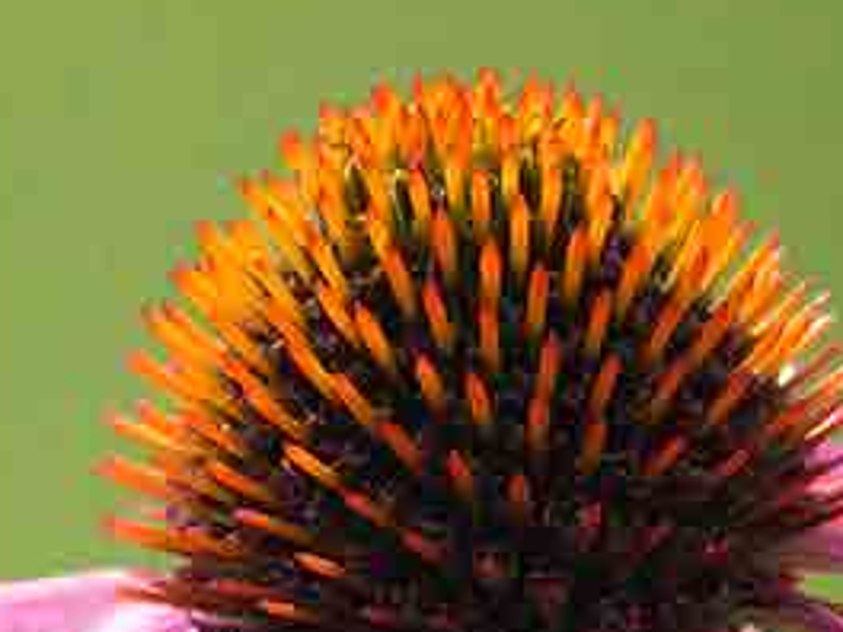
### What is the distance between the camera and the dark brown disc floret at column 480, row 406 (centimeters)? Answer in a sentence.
The dark brown disc floret at column 480, row 406 appears at a camera distance of 14.1 centimeters.

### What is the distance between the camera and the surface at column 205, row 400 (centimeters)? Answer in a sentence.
The surface at column 205, row 400 appears at a camera distance of 15.1 centimeters.

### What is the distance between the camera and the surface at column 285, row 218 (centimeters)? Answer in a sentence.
The surface at column 285, row 218 appears at a camera distance of 15.4 centimeters.

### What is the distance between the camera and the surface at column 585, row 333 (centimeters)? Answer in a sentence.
The surface at column 585, row 333 appears at a camera distance of 14.6 centimeters.

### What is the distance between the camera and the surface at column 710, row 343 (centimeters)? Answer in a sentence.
The surface at column 710, row 343 appears at a camera distance of 14.7 centimeters.

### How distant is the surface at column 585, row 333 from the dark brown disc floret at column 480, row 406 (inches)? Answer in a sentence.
The direct distance between the dark brown disc floret at column 480, row 406 and the surface at column 585, row 333 works out to 0.3 inches.

